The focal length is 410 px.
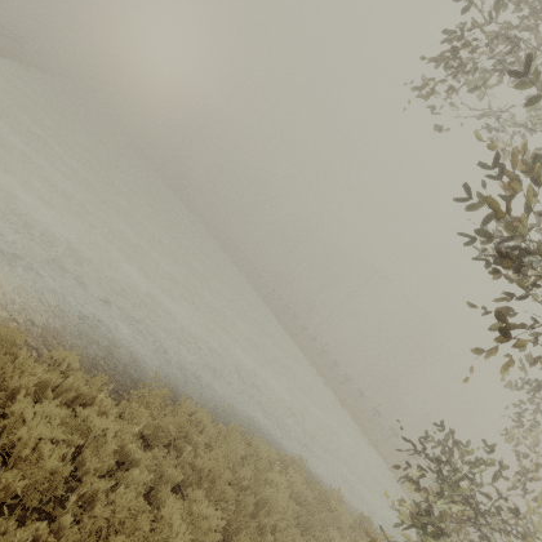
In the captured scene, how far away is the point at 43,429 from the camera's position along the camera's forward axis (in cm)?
427

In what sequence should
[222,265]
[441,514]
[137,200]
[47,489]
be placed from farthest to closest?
[222,265], [137,200], [441,514], [47,489]

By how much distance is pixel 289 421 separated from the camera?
14.4 metres

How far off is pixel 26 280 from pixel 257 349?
46.1 ft

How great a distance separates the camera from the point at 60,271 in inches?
384

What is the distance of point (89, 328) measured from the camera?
8445 mm

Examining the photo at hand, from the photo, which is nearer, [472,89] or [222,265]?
[472,89]

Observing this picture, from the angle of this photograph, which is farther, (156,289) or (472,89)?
(156,289)

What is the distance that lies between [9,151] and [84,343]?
444 inches

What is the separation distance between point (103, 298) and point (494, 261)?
9354 millimetres

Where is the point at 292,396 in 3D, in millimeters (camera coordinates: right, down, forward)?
(967, 5708, 18249)

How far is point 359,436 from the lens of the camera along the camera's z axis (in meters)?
22.9

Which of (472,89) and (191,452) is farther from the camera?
(191,452)

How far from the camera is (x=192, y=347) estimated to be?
12706mm

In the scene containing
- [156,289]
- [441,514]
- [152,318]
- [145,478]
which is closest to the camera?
[145,478]

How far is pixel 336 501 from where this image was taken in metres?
9.43

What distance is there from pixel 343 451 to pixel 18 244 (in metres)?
14.7

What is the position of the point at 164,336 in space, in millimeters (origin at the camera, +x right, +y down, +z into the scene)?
(-2967, 1858, 11569)

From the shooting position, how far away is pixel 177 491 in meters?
6.22

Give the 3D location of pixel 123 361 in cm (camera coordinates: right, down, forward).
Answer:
(-297, 186, 833)

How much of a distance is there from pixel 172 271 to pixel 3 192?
9408mm
